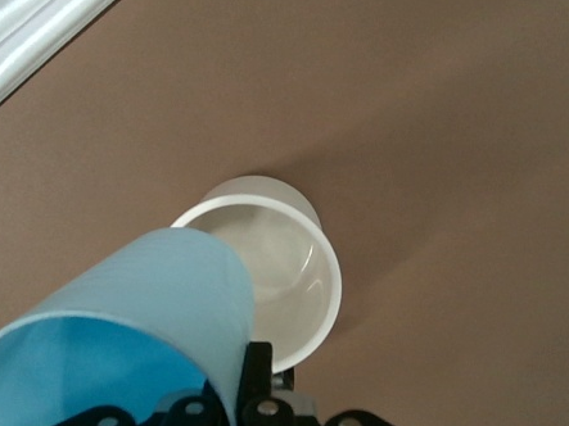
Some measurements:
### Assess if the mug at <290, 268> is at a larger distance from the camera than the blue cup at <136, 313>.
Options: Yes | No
Yes

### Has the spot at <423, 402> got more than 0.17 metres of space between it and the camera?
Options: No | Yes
Yes

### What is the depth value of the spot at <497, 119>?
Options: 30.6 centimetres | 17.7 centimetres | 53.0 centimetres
30.6 centimetres

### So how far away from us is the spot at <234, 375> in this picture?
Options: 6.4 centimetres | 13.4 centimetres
13.4 centimetres

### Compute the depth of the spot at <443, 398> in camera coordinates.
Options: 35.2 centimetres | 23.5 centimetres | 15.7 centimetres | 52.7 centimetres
35.2 centimetres

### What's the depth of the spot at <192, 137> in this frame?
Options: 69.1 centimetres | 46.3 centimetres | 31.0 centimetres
31.0 centimetres

